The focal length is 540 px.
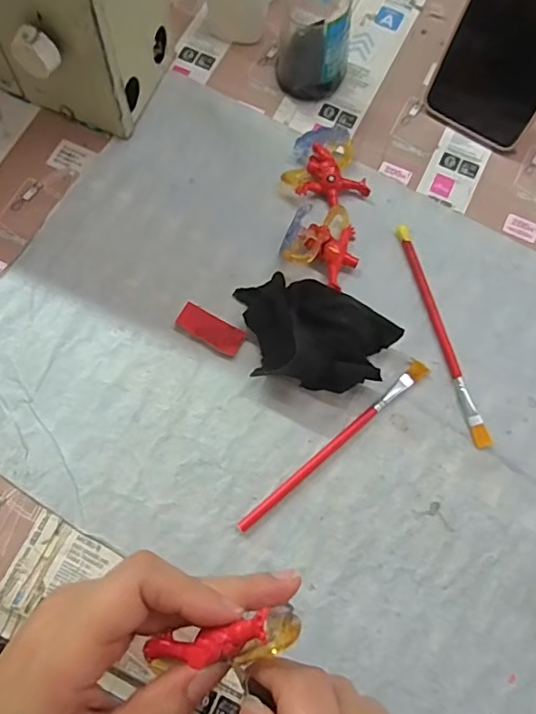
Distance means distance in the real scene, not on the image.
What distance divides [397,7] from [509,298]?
10.36 inches

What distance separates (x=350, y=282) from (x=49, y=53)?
0.756 ft

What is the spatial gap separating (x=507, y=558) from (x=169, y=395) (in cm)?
22.0

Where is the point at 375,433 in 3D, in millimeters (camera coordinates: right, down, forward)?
(66, 47, 328)

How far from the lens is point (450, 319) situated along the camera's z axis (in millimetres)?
355

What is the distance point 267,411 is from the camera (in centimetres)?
33.0

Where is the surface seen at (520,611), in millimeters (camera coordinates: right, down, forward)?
(141, 142, 297)

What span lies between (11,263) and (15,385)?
0.085 m

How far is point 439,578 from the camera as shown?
0.991 feet

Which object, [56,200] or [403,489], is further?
[56,200]

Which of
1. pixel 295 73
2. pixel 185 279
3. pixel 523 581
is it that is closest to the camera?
pixel 523 581

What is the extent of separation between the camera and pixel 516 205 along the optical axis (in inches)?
15.26

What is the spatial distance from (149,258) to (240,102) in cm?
14.4

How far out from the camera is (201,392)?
0.333 metres

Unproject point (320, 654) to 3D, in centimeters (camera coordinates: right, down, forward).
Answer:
(2.9, 16.2, 28.7)

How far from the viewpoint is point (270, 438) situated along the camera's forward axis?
0.325 m

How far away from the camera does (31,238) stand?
0.365 m

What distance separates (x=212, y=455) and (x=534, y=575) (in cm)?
19.7

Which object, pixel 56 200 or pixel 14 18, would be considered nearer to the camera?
pixel 14 18

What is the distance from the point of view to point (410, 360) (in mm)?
341

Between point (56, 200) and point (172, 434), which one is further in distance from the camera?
point (56, 200)

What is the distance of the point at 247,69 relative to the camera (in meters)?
0.418

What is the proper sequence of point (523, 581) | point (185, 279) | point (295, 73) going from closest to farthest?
point (523, 581), point (185, 279), point (295, 73)
